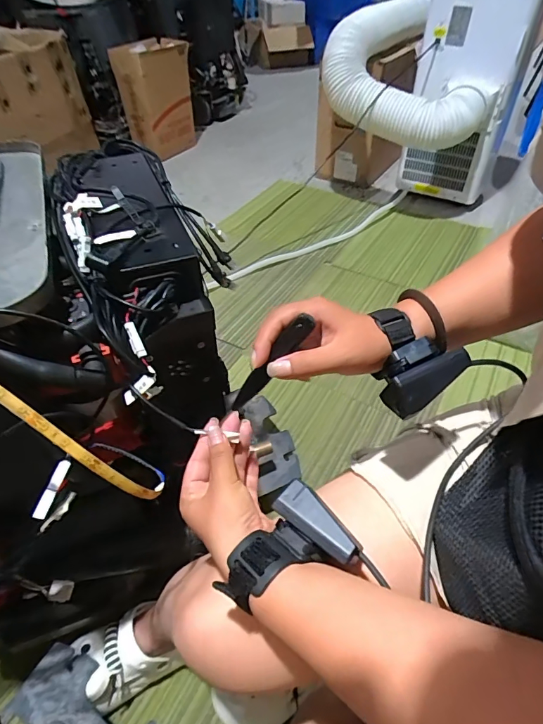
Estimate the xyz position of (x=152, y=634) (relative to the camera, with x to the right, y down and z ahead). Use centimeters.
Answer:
(-16.2, 37.3, 58.7)

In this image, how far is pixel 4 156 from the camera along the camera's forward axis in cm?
55.2

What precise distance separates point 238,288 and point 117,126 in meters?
1.368

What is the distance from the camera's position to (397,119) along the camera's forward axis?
4.515ft

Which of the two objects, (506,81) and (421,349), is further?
(506,81)

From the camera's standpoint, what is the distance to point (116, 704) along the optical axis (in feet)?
2.026

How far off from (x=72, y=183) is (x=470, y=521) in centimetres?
50.8

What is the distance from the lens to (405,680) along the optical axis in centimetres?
20.4

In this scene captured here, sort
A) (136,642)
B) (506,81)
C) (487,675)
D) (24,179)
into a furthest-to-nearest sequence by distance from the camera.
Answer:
(506,81)
(136,642)
(24,179)
(487,675)

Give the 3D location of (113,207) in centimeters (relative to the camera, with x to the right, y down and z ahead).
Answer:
(-16.4, -16.1, 44.6)

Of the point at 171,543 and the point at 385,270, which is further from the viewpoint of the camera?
the point at 385,270

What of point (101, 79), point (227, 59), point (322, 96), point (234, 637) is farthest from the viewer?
point (227, 59)

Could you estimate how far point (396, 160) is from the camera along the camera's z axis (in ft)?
6.096

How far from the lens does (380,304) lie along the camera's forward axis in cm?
127.8

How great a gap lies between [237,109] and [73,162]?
2402 mm

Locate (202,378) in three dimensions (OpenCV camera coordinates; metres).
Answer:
(-0.072, 0.017, 0.448)

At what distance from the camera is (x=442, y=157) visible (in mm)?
1587

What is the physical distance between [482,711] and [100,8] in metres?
2.216

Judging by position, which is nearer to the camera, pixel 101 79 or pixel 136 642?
pixel 136 642

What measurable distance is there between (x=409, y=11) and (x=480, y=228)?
2.941 feet

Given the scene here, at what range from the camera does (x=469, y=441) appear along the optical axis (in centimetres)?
38.2

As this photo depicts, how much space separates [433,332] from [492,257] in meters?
0.089

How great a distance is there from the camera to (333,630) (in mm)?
237
